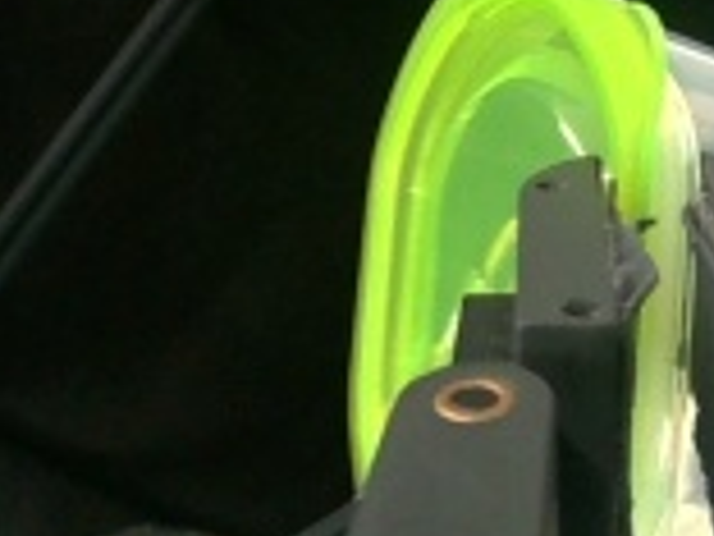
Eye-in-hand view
I want to know how far point 363,29 is from the camera. about 49.4 inches
How far does point 363,29 sit from point 57,446? about 23.3 inches
I'd like to know the distance between point 336,203 and point 80,20. about 13.8 inches
Is distance camera to point 249,533 smaller than 70 inches? yes
What is the range offset of point 336,203 behind point 84,158? about 6.5 inches
